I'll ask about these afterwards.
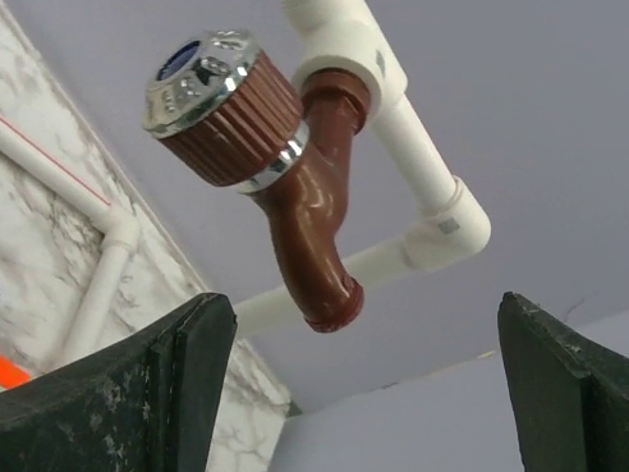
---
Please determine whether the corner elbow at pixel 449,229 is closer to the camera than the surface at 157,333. No.
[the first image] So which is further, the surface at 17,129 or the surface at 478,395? The surface at 478,395.
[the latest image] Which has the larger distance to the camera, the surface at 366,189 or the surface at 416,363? The surface at 416,363.
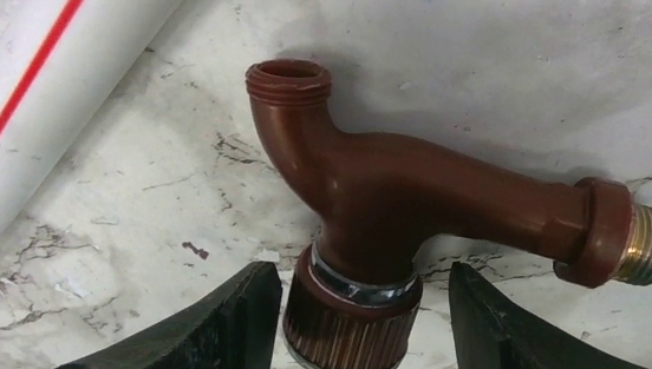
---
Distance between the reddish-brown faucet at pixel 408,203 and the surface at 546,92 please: 4.3 centimeters.
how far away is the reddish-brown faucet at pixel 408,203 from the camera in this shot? 12.1 centimeters.
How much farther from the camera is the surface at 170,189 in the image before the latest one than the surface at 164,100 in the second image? 53.0 centimeters.
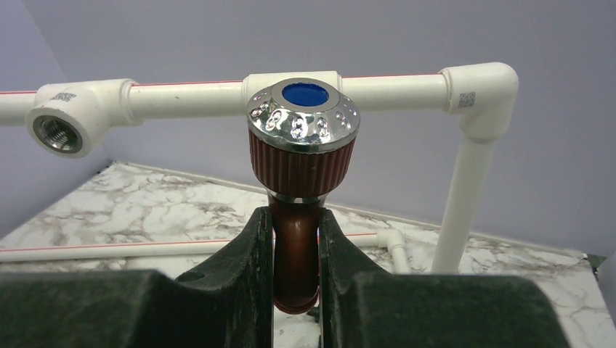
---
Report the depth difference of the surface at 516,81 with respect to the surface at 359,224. -44.4 centimeters.
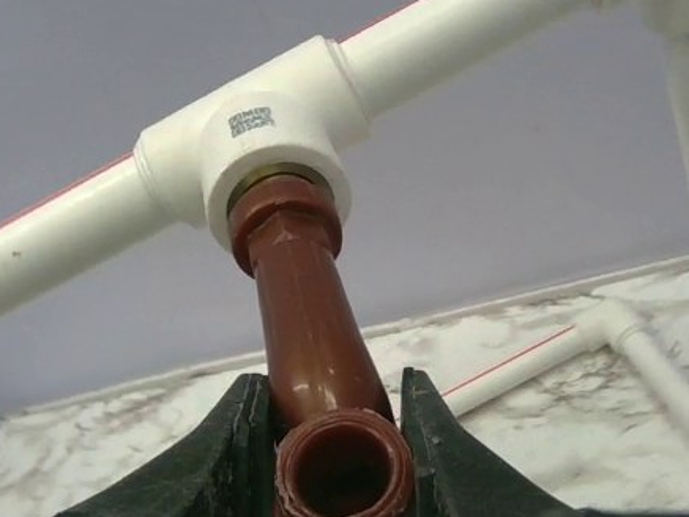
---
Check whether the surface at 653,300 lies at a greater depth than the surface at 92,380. No.
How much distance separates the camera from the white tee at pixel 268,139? 16.8 centimeters.
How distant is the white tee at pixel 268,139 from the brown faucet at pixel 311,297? 4.8 centimeters.
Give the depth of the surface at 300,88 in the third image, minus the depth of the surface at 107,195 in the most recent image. -9.2 centimeters.
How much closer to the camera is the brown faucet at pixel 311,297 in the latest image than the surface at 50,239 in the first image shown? 41.5 centimeters.
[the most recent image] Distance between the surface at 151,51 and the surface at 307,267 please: 43.9 centimeters.
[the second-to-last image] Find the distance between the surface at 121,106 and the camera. 20.7 centimeters.
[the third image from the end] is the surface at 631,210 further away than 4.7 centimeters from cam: Yes.
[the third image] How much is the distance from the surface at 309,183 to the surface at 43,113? 18.0 centimeters.
